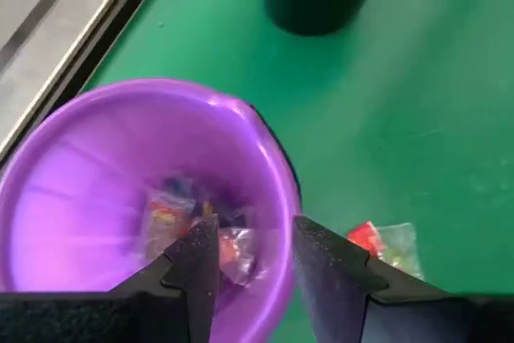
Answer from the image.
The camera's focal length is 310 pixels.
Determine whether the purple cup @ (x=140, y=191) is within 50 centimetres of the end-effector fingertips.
Yes.
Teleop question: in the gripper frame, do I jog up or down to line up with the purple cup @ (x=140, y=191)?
Down.
